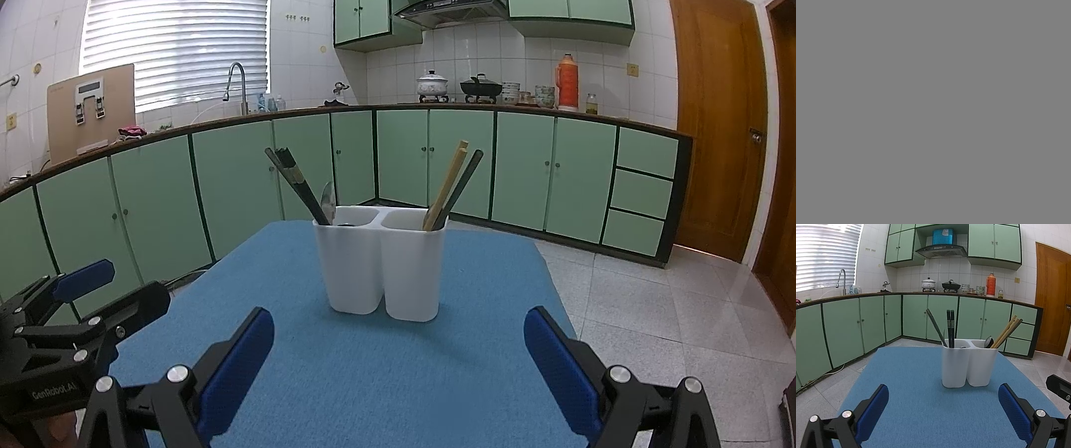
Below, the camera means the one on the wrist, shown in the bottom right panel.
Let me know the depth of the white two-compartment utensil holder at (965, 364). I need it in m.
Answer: 0.336m.
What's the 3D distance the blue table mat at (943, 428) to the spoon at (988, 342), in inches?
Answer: 10.1in.
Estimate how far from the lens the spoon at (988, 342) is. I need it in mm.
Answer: 366mm.
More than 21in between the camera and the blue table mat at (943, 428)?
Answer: No.
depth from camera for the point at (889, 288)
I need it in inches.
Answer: 98.4in.
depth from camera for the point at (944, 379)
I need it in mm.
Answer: 355mm.
